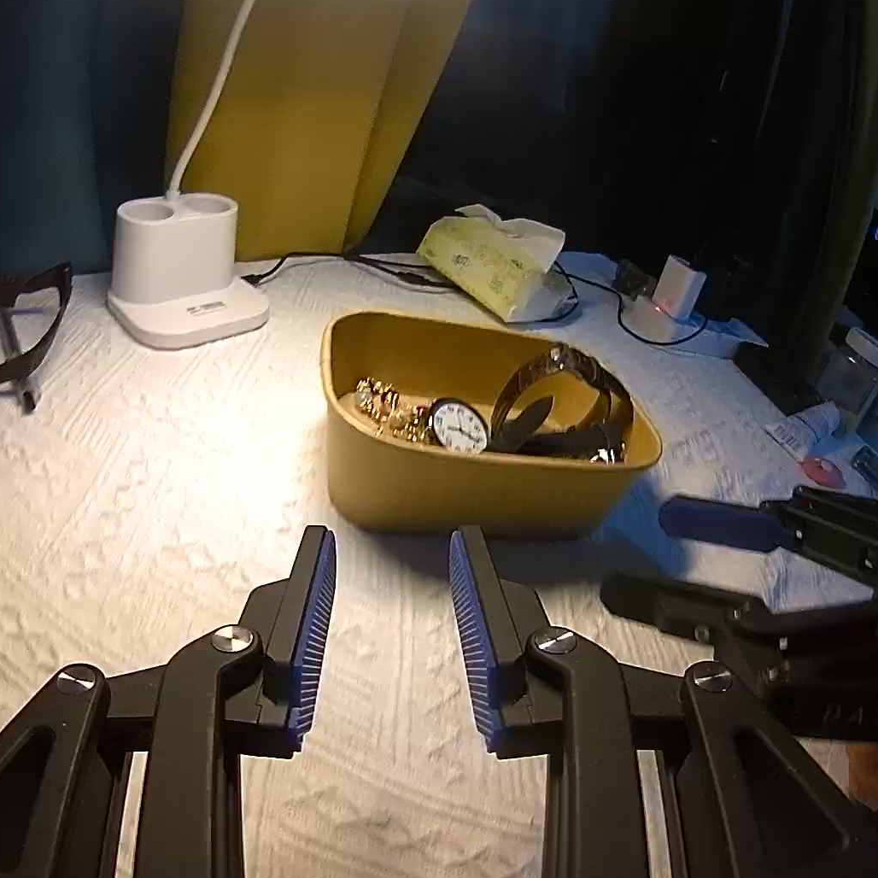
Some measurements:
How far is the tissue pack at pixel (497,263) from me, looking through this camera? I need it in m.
0.418 m
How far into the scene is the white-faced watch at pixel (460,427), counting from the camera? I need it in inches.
10.7 in
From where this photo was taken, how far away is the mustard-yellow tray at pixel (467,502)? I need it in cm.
21.4 cm
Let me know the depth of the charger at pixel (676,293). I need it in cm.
48.3 cm
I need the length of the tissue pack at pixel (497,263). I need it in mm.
149 mm
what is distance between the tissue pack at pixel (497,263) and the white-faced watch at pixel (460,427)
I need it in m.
0.200 m
